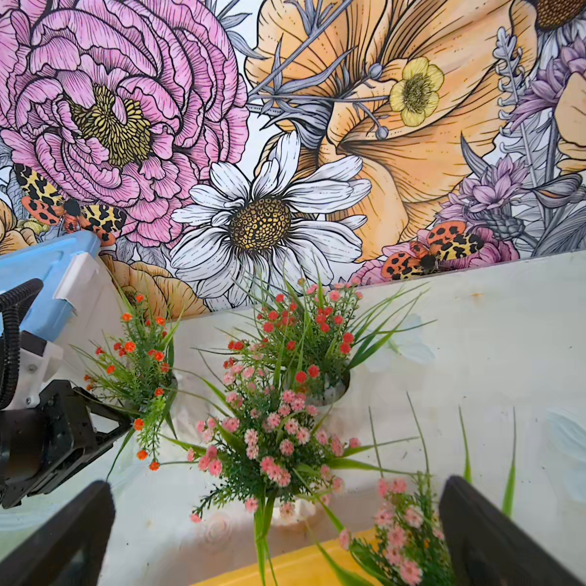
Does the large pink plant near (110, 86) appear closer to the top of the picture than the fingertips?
Yes.
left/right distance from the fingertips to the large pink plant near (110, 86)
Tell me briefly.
0.193 m to the left, approximately.
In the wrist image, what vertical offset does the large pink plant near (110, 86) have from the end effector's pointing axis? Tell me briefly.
Should be 0.131 m up.
